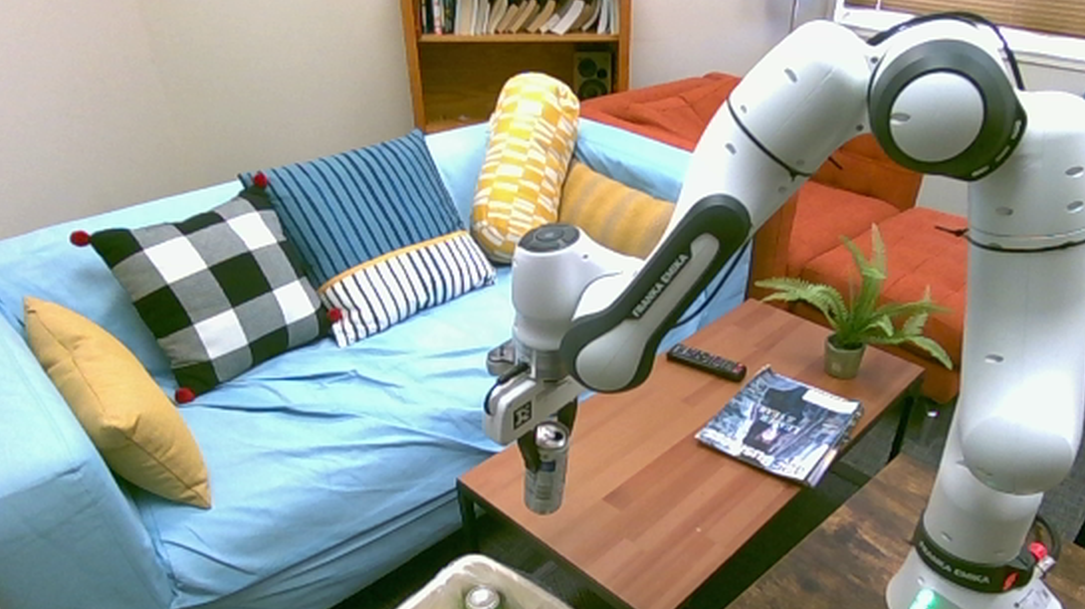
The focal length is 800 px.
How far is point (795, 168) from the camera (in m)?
0.750
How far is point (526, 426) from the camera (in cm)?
99.5
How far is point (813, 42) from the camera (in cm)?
68.6
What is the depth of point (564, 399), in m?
1.035
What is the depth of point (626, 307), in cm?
79.8
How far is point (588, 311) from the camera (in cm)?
84.6
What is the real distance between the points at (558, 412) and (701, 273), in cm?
38.0
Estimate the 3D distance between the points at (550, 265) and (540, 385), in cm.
17.0
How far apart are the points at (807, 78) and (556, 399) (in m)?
0.496
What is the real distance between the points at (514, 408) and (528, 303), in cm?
13.6
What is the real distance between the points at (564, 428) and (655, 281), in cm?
37.0
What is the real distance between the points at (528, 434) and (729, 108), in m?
0.477
